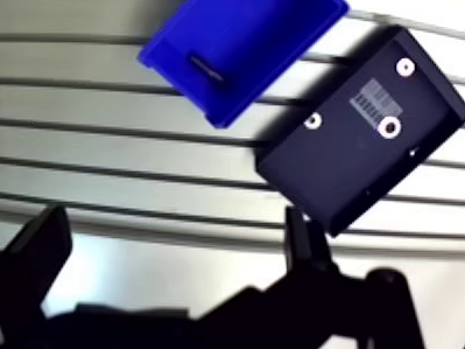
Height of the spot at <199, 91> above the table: 2.6 cm
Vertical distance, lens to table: 44.2 cm
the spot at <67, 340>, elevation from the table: 37.9 cm
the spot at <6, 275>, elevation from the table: 34.8 cm
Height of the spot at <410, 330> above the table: 37.1 cm
